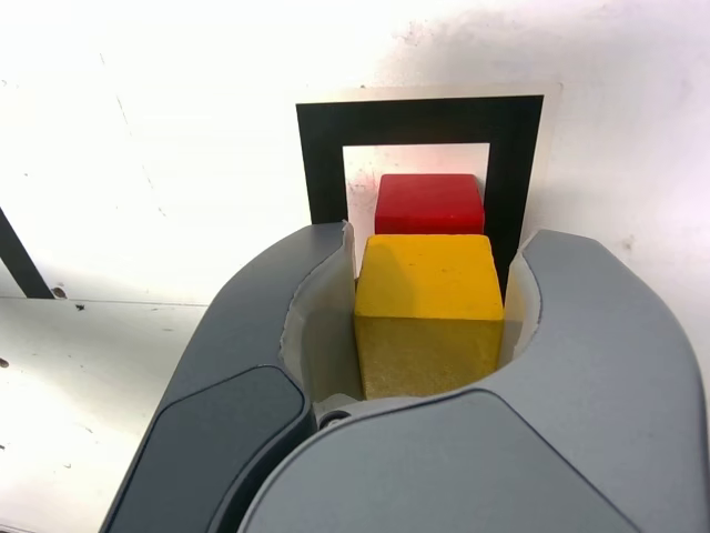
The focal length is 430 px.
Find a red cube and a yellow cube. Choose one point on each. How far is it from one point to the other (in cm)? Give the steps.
Red cube: pixel (430, 203), depth ~ 16.5 cm
Yellow cube: pixel (425, 312), depth ~ 11.2 cm
Gap in the image plane ~ 3.8 cm
Depth gap = 16.5 - 11.2 = 5.3 cm
Distance = sqrt(gap in the image plane**2 + depth gap**2) = sqrt(3.8**2 + 5.3**2) = 6.5 cm
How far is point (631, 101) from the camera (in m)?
0.16
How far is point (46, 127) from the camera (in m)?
0.20
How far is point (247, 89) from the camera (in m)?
0.18
